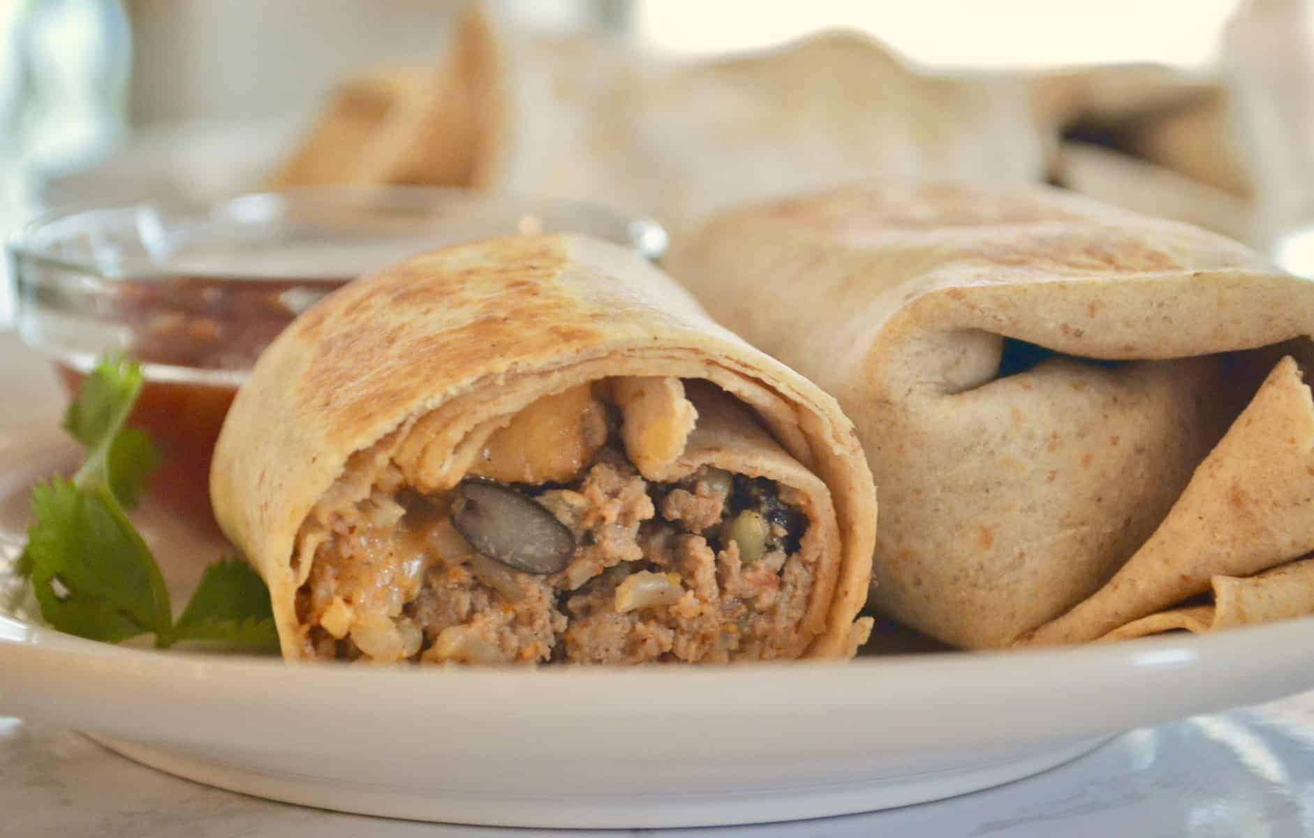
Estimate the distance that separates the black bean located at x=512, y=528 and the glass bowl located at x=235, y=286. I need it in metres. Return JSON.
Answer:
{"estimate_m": 0.093}
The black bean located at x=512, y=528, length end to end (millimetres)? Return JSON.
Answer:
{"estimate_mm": 14}
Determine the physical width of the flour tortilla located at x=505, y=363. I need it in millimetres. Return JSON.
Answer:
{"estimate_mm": 64}
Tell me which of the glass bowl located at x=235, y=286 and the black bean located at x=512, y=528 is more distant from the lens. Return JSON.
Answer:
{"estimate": "glass bowl"}
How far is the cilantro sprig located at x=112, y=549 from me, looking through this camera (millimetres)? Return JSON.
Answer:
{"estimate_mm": 249}
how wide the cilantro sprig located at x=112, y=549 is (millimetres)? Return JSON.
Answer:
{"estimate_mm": 29}
